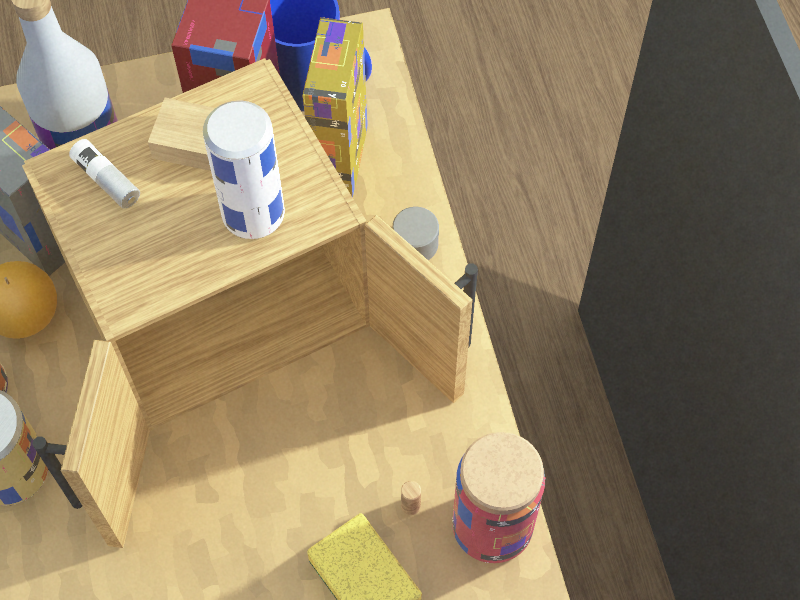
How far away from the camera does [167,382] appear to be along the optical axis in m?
1.37

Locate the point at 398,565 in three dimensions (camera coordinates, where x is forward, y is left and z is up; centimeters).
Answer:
(126.0, 0.1, -23.2)

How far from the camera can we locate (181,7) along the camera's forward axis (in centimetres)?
272.9

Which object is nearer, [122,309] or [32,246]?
[122,309]

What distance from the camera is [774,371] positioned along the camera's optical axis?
1.57m

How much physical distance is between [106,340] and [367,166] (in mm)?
407

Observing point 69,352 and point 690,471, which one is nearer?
point 69,352

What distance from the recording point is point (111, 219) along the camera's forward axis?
1.22 metres

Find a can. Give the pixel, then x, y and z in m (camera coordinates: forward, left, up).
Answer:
(244, 168), at (1.106, 0.119, 0.101)

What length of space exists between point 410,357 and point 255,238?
232 millimetres

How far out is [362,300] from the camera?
4.439ft

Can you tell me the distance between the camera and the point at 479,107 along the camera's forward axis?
8.611 ft

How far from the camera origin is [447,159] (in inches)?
101.39

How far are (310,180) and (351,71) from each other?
138mm

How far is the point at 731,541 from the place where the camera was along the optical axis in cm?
186.4

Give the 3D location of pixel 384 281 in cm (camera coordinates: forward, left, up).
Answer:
(127.5, 1.4, 1.6)

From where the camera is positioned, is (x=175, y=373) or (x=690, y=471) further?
(x=690, y=471)

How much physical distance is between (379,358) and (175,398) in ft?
0.65
